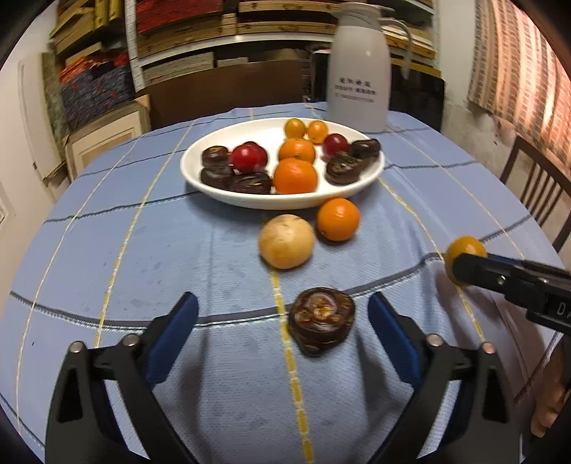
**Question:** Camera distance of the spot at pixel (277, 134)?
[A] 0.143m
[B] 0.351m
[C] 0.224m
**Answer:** [B] 0.351m

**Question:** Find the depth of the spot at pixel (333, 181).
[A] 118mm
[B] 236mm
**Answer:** [B] 236mm

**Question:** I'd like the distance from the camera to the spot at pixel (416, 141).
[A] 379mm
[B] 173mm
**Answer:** [A] 379mm

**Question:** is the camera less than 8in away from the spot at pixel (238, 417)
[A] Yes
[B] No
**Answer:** [A] Yes

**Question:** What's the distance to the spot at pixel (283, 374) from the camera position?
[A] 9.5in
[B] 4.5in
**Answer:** [B] 4.5in

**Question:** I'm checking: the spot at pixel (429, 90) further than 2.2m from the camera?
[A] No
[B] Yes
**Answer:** [A] No

